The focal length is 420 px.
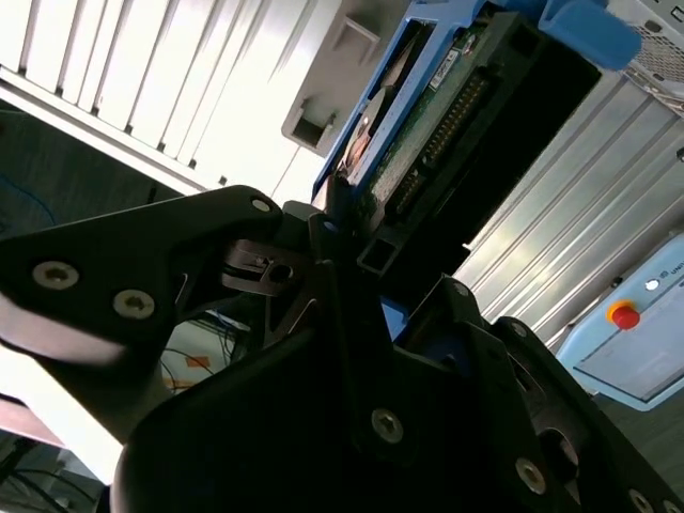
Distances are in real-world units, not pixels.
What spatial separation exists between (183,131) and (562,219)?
470mm

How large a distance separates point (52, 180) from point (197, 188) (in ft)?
3.769

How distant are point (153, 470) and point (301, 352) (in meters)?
0.033

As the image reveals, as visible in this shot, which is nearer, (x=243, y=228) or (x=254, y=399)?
(x=254, y=399)

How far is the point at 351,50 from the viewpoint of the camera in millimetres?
427

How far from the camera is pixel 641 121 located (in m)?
0.463

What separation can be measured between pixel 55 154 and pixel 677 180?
155.6 cm

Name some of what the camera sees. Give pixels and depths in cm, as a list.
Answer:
- disk (428, 140): 11.2 cm
- blue carrier (583, 26): 9.3 cm

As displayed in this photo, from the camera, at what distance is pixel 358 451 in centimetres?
6.2

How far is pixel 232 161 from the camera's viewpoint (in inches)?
19.73

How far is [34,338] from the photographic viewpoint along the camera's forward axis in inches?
2.58

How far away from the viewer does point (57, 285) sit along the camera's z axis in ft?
0.222

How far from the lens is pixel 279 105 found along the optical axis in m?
0.467

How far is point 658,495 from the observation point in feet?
0.278

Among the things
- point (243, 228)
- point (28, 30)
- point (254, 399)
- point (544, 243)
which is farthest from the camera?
point (544, 243)

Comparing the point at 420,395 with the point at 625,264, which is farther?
the point at 625,264

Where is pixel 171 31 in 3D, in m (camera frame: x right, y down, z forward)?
(-0.175, -0.229, 0.432)

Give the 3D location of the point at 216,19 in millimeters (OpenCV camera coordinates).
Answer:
(-126, -238, 425)
